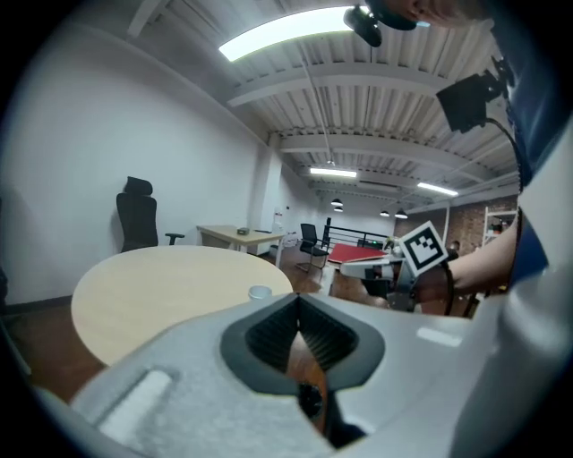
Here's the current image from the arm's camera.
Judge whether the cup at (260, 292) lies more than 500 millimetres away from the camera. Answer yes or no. no
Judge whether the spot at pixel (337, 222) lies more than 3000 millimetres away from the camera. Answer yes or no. yes
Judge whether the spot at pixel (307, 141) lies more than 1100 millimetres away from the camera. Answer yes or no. yes
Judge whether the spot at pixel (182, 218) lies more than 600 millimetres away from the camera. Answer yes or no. yes
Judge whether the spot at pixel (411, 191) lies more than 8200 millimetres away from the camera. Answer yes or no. no
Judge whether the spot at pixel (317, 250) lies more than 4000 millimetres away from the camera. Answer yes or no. no
